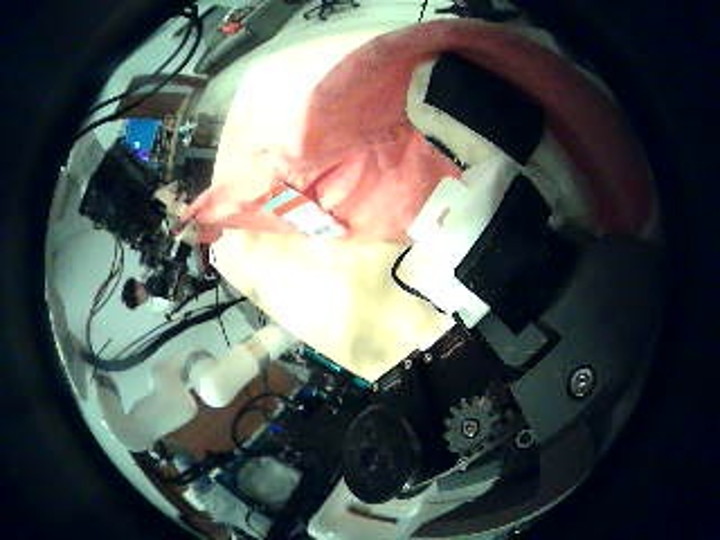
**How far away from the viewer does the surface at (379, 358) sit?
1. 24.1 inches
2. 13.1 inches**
2.

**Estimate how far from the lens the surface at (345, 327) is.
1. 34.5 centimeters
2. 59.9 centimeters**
1.

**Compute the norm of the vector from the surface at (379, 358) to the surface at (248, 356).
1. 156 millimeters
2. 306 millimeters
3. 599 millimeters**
2.

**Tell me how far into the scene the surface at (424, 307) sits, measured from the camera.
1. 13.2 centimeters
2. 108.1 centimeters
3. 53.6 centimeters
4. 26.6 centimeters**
4.

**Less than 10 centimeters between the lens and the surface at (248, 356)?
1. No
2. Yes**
1.

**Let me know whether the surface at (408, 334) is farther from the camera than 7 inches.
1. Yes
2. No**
1.

